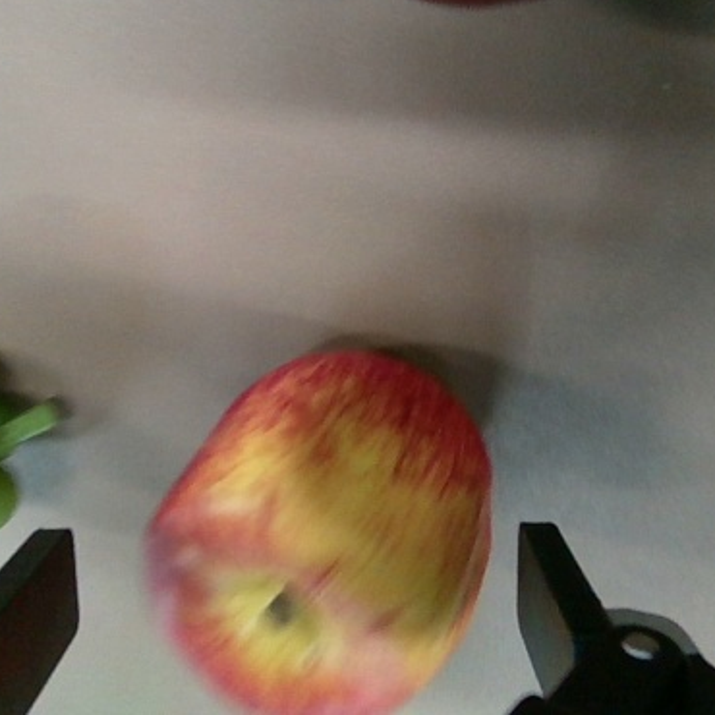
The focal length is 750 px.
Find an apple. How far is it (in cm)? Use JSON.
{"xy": [317, 542], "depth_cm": 13.9}
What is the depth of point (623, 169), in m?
0.148
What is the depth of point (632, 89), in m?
0.140
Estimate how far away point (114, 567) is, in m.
0.262
